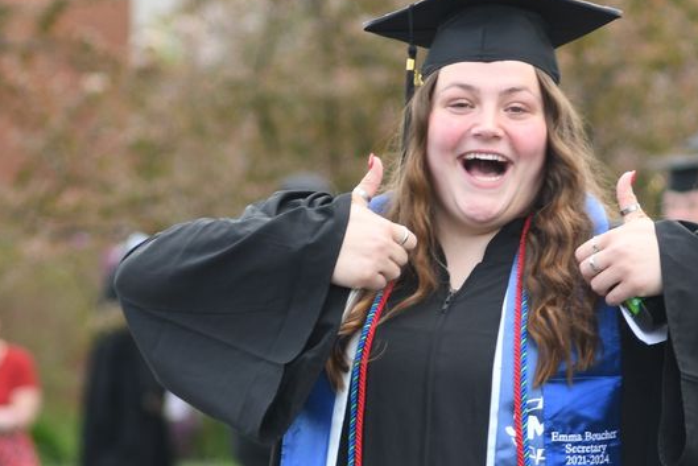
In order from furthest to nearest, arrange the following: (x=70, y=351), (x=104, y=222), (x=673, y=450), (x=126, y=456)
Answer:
(x=70, y=351) > (x=126, y=456) > (x=104, y=222) > (x=673, y=450)

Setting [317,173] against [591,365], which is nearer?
[591,365]

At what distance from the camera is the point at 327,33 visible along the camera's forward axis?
94.0 feet

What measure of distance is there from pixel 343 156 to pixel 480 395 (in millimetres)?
19313

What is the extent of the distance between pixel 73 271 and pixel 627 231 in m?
18.3

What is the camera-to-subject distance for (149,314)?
9.86 meters

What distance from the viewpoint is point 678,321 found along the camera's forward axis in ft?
30.4

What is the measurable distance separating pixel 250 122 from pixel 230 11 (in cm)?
474

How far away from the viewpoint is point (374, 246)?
950 cm

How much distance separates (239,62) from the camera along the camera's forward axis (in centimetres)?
2971

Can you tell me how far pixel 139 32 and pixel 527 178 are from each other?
111 ft

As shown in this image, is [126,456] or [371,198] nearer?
[371,198]

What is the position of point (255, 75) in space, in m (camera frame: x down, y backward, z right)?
(-0.90, -28.58, -0.54)

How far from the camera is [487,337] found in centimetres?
957

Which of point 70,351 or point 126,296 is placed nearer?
point 126,296

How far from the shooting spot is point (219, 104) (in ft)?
93.5

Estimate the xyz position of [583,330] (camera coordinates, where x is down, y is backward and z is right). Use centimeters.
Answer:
(19, -952, 45)

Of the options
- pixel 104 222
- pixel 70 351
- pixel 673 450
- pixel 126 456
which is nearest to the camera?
pixel 673 450

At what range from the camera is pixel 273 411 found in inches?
380

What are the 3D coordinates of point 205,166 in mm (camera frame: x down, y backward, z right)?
(-369, -27846, -804)

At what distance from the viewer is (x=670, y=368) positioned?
942cm

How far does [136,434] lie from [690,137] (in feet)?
27.1

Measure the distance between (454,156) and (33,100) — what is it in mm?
18280
